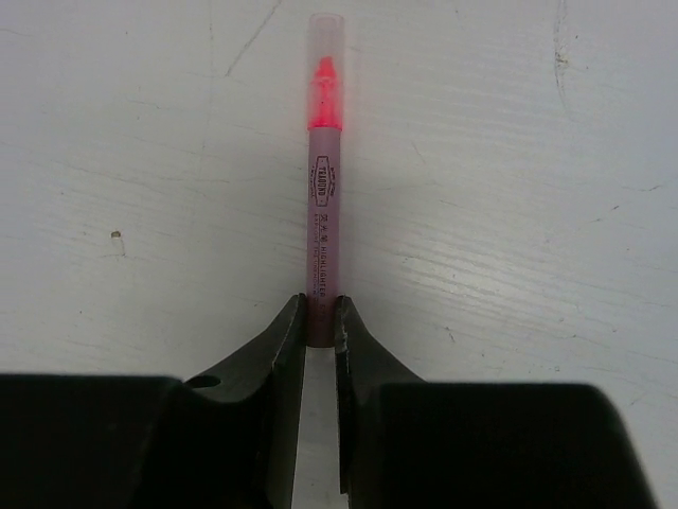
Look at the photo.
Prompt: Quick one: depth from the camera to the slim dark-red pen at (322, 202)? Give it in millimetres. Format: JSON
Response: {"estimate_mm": 140}

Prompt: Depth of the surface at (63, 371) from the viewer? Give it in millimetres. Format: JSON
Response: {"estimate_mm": 155}

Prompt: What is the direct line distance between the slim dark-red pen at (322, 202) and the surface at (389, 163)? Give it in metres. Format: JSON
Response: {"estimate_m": 0.029}

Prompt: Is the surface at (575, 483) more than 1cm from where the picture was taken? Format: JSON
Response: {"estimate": true}

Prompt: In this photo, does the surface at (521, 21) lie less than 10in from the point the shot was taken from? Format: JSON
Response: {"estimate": true}

